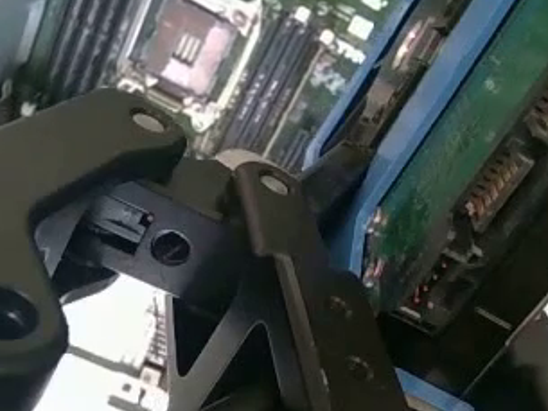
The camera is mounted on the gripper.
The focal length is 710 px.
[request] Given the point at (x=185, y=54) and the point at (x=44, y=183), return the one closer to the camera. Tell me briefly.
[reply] The point at (x=44, y=183), by the look of it.
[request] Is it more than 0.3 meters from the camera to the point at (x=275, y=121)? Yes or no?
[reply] Yes
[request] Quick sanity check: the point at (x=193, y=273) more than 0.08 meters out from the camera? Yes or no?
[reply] Yes
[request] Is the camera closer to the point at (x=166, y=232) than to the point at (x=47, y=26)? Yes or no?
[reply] Yes
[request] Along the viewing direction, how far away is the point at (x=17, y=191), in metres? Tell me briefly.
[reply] 0.087 meters, roughly.
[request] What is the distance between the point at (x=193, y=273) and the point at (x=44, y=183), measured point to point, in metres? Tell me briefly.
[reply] Close to 0.030 meters.
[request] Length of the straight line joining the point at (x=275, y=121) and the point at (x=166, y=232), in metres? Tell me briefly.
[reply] 0.406 meters or so.
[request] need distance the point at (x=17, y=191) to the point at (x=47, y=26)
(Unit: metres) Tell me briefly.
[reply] About 0.451 meters.
